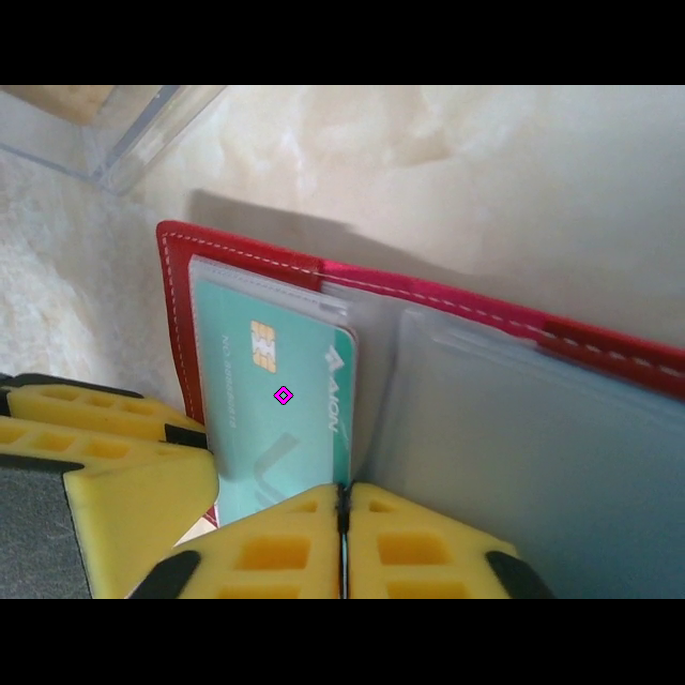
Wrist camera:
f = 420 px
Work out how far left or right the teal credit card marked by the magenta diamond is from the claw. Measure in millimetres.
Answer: Left: 14 mm.
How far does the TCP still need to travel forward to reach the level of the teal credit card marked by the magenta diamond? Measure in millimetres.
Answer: 11 mm.
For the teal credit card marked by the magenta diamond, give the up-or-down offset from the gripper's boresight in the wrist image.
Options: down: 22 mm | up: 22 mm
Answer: up: 22 mm
